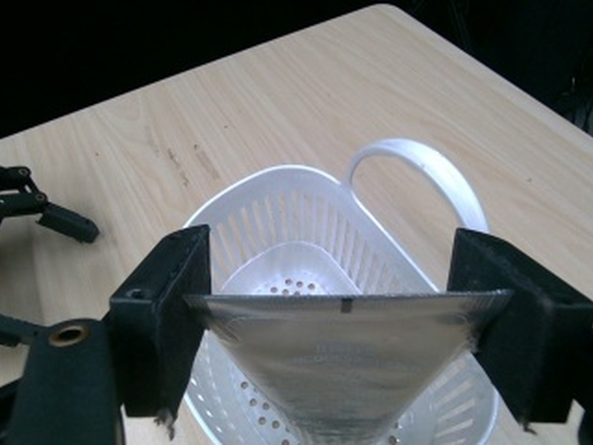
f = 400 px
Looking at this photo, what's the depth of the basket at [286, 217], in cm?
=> around 25.2 centimetres
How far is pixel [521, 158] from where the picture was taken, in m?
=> around 0.354 metres
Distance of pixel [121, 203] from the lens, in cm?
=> around 34.4 centimetres
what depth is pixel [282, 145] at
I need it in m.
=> around 0.374 metres
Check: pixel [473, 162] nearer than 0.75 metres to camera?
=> yes
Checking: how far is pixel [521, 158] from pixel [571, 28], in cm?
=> around 97.6 centimetres
